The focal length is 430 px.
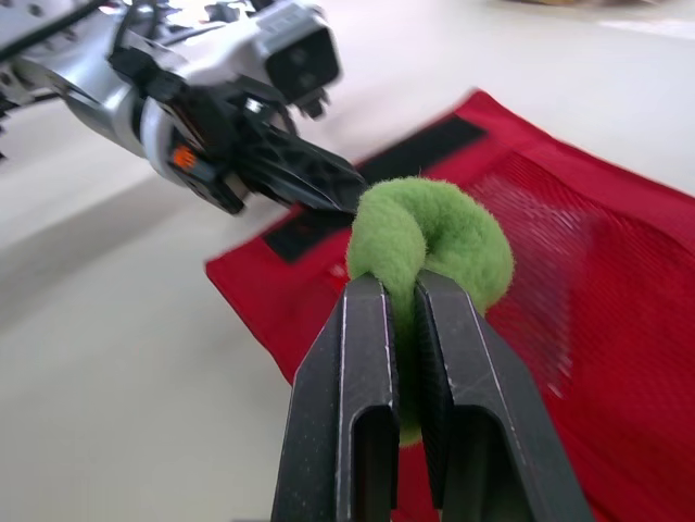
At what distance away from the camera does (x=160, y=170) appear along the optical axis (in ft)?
0.687

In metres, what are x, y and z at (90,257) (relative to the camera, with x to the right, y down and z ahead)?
(-0.162, 0.000, 0.263)

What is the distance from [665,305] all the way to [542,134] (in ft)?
0.364

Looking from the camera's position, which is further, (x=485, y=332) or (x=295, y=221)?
(x=295, y=221)

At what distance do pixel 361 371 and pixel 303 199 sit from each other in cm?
12.7

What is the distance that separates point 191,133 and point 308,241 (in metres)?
0.067

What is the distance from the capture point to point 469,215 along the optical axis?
10.8 centimetres

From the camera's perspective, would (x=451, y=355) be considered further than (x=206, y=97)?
No

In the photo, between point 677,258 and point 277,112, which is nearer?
point 677,258

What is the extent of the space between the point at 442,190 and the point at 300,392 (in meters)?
0.068

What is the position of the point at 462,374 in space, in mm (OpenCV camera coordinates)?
(16, 17, 61)

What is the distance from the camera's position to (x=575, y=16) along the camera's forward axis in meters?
0.403

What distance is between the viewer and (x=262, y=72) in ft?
0.728

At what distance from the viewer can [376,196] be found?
0.105m

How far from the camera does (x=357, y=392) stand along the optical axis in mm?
59

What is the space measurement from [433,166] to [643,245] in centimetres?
9.8

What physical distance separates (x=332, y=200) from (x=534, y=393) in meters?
0.125

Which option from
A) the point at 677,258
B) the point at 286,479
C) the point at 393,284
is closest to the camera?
the point at 286,479

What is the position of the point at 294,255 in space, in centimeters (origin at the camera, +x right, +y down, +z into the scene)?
(-2.4, -0.1, 18.9)

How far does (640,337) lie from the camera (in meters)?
0.142

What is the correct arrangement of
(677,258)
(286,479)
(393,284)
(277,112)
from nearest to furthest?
1. (286,479)
2. (393,284)
3. (677,258)
4. (277,112)

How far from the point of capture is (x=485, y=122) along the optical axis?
0.229 metres

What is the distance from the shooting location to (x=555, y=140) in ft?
0.711
